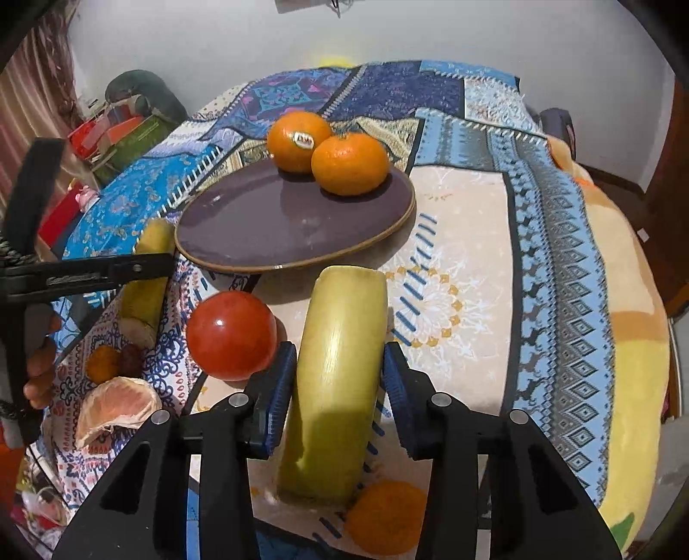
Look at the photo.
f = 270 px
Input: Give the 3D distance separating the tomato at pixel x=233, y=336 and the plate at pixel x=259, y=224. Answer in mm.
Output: 115mm.
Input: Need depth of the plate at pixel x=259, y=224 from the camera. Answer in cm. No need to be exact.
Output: 20cm.
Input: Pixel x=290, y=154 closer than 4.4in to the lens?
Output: No.
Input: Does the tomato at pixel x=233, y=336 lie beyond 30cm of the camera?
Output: No.
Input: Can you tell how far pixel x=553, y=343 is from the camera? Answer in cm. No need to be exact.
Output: 12cm.
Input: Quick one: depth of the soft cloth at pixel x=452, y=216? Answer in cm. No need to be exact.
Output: 18cm.
